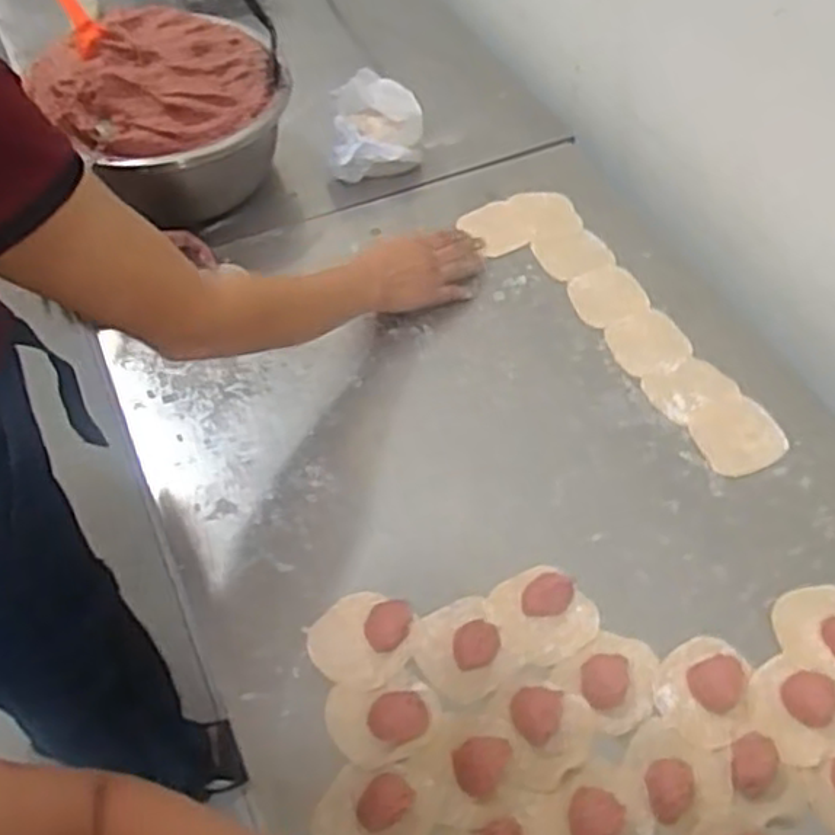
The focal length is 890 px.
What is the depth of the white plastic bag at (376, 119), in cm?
104.1
